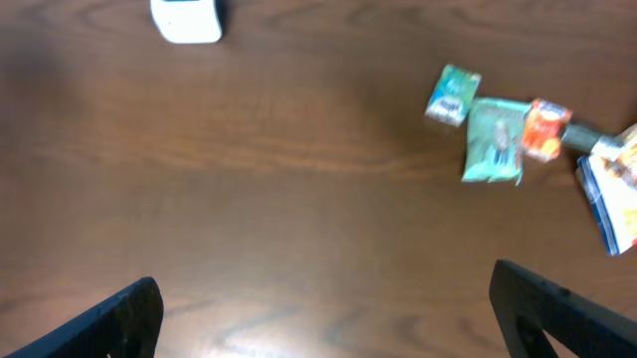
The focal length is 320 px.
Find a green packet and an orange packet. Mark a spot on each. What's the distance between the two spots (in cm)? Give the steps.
Green packet: at (453, 94), depth ≈ 45.3 cm
Orange packet: at (546, 129), depth ≈ 43.9 cm
Difference in the image plane ≈ 13.4 cm
Depth difference = 45.3 - 43.9 = 1.4 cm
Distance = sqrt(difference in the image plane^2 + depth difference^2) = sqrt(13.4^2 + 1.4^2) = 13.5 cm
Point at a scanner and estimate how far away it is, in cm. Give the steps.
Position in the image: (186, 20)
Opposite edges: (153, 21), (226, 21)
Apparent size = 226 - 153 = 73 px
True size ≈ 11.0 cm
Depth = focal length * true size / apparent size = 320 * 11.0 / 73 = 48.2 cm
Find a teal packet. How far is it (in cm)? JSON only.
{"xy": [495, 141], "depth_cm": 43.1}
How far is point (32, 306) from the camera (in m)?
0.425
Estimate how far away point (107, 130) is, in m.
0.482
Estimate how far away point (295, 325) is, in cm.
41.3
